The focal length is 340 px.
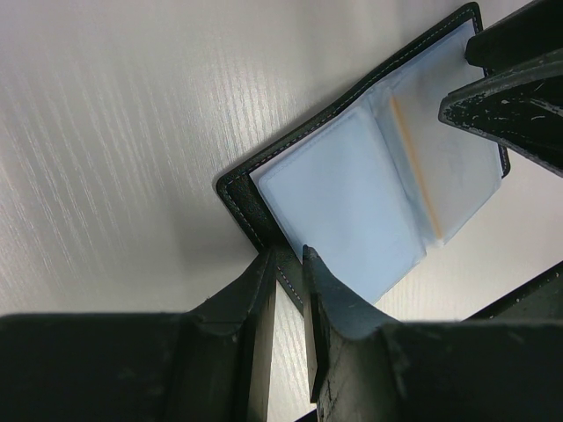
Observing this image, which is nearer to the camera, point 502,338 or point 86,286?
point 502,338

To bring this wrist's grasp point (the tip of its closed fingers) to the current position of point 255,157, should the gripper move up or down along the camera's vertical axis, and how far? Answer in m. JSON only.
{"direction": "up", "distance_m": 0.041}

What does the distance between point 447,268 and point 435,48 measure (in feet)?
0.432

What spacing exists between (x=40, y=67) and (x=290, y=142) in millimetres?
86

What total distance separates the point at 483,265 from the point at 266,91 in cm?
19.8

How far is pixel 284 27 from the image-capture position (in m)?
0.130

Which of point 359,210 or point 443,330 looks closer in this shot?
point 443,330

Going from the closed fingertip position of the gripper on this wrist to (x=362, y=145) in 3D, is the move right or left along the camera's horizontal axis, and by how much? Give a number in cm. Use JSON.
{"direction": "right", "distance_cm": 3.4}

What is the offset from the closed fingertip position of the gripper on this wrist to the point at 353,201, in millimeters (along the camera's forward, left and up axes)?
(11, -30, 24)

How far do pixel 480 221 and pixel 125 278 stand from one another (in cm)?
21.1

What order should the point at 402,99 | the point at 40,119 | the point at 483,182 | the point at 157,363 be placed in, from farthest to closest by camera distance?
the point at 483,182
the point at 402,99
the point at 40,119
the point at 157,363

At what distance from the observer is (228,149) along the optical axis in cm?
13.3

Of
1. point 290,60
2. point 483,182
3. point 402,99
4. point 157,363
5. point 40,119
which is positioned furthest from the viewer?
point 483,182

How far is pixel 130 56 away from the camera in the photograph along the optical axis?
11.0cm

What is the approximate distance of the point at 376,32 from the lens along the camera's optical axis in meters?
0.149

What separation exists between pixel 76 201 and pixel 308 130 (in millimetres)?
90

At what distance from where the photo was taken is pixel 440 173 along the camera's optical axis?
0.588 ft

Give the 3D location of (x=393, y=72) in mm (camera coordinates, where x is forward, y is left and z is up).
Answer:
(155, -49, 63)

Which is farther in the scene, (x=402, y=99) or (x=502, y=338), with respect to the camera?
(x=402, y=99)

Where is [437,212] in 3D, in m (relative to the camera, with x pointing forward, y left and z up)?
(0.185, -0.082, 0.000)

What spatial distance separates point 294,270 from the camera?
0.519ft

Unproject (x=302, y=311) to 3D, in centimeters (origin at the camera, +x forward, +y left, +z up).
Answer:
(16.9, -0.8, -4.9)

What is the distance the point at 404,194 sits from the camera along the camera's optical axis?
0.572 feet

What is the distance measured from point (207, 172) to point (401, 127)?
0.093 metres

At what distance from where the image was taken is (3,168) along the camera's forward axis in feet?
0.335

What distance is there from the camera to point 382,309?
0.200 metres

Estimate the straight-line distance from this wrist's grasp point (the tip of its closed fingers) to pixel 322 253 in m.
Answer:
0.020
